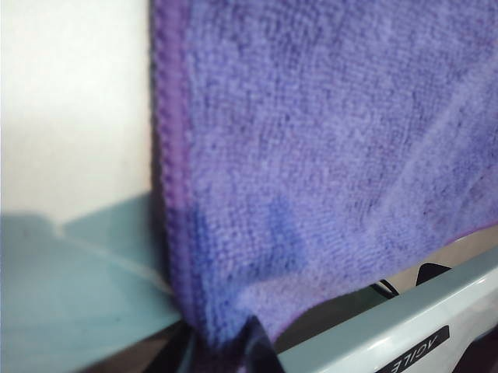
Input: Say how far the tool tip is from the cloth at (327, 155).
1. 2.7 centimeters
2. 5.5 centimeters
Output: 2.
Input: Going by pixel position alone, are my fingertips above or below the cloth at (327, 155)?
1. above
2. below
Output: 2.
